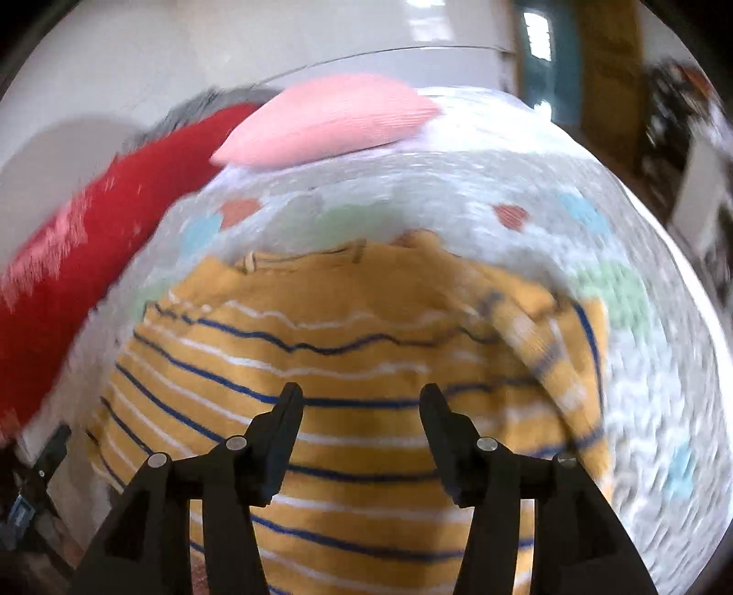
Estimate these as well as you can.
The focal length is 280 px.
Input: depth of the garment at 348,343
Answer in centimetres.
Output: 18.1cm.
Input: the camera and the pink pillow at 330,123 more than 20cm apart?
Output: Yes.
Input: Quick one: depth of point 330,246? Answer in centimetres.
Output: 29.1cm.
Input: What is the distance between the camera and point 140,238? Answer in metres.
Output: 0.437m.
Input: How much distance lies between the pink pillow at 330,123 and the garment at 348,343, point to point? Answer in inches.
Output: 15.0in.
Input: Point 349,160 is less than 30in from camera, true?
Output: Yes.
